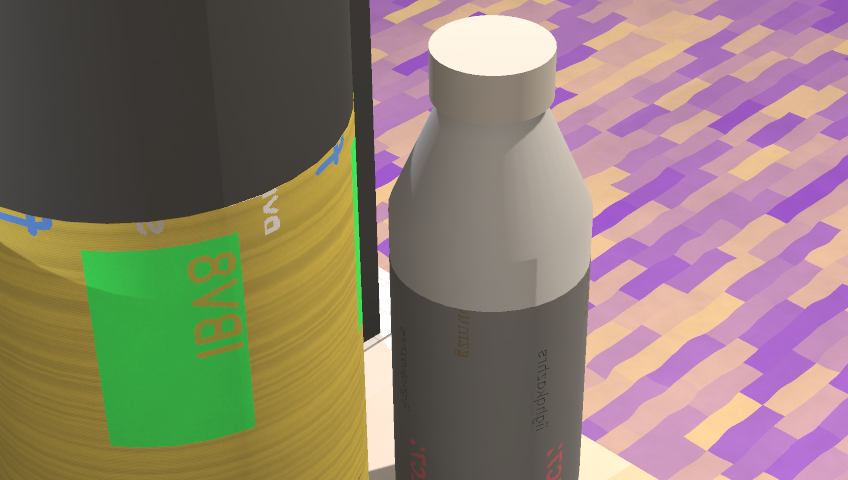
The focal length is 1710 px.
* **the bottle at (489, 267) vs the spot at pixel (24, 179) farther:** The bottle at (489, 267).
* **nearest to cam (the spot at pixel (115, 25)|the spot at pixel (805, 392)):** The spot at pixel (115, 25).
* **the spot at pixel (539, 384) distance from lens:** 43 centimetres.
